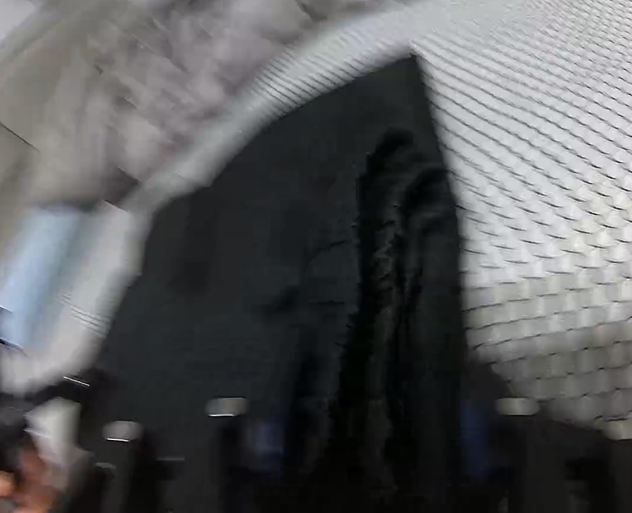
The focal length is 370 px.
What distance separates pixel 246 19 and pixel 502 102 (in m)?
0.427

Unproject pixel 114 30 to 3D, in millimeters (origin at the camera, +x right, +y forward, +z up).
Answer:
(-466, 604, 481)

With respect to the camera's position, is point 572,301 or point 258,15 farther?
point 258,15

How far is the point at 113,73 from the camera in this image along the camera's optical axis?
0.615 m

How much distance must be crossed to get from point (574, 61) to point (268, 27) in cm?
41.5

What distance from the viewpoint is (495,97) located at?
0.170 m

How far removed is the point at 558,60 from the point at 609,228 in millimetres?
125

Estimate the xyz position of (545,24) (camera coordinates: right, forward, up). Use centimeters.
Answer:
(15.2, 17.8, 16.1)

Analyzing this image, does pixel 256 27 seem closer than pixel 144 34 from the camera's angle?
Yes

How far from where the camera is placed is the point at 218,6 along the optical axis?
498 millimetres

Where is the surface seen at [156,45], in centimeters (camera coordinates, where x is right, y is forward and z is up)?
(-32.7, 58.1, 40.1)

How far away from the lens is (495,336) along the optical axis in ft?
0.351

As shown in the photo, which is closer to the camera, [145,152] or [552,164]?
[552,164]

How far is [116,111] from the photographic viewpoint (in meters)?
0.610

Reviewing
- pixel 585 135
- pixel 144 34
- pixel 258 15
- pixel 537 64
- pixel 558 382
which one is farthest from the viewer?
pixel 144 34

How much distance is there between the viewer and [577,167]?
117 millimetres

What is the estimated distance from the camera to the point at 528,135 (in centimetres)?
14.2

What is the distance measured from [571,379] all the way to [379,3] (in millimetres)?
428

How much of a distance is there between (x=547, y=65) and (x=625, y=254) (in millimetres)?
133

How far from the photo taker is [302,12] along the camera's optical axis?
420 millimetres

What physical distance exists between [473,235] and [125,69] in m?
0.750

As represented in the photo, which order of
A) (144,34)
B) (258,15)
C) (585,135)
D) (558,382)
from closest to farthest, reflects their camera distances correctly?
(558,382)
(585,135)
(258,15)
(144,34)

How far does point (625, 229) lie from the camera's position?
0.093 metres
